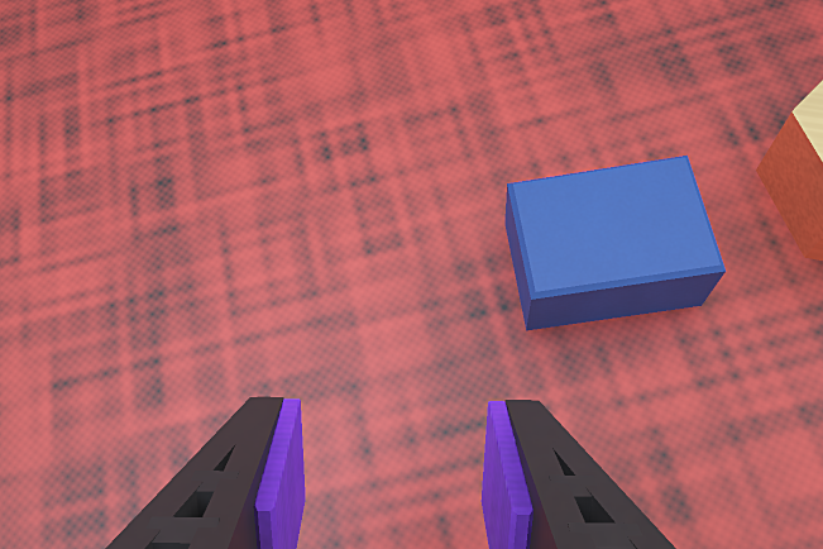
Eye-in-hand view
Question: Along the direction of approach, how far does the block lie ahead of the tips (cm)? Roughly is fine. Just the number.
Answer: 5

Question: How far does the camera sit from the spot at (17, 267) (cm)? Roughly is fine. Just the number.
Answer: 17

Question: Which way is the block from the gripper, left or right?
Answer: right

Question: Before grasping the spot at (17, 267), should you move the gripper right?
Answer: No.

